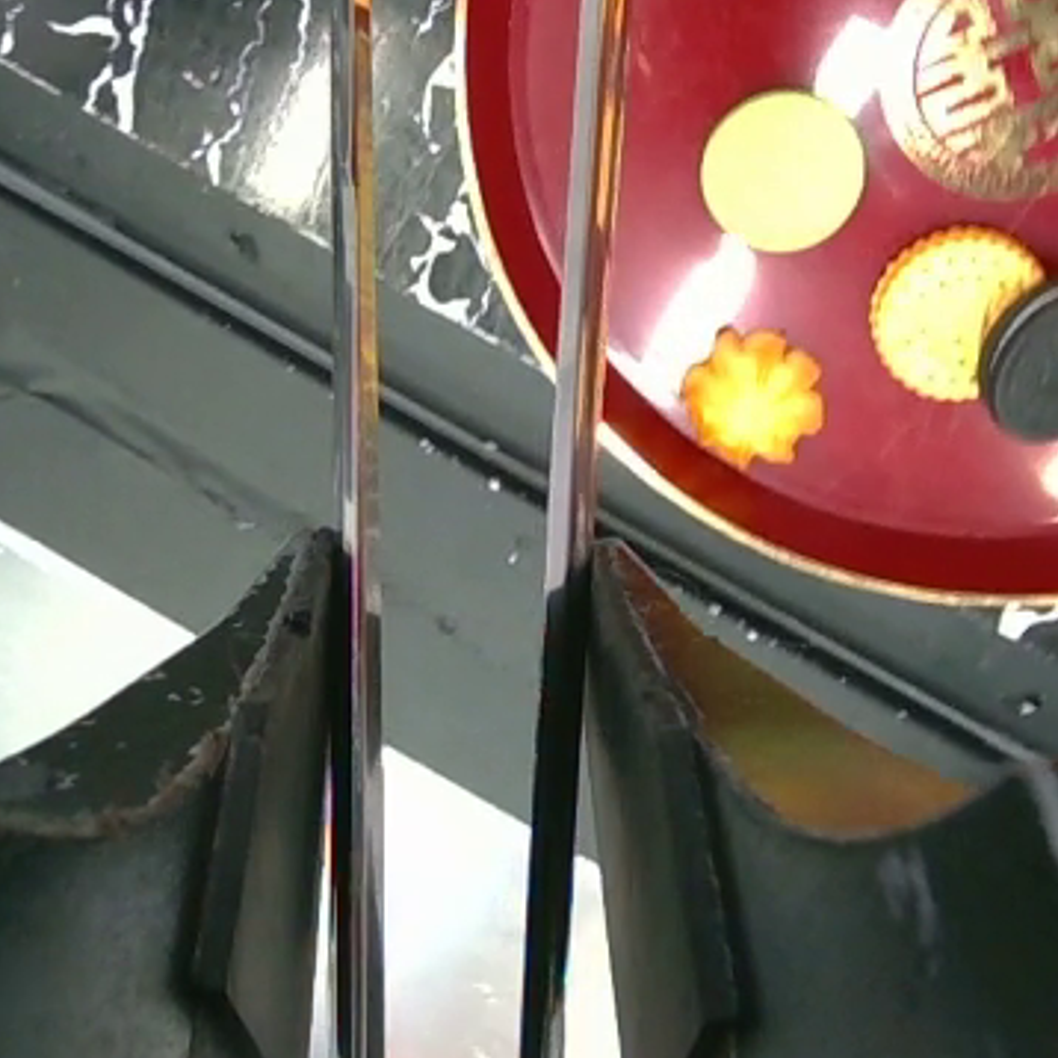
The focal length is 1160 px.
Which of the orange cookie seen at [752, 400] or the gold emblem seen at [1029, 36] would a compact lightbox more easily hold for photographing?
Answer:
the orange cookie
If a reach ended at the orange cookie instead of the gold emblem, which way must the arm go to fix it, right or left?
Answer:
right
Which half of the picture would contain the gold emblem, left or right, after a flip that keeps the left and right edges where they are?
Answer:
right
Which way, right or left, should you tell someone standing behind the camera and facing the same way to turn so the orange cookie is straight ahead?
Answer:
right
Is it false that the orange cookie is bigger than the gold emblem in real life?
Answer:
yes
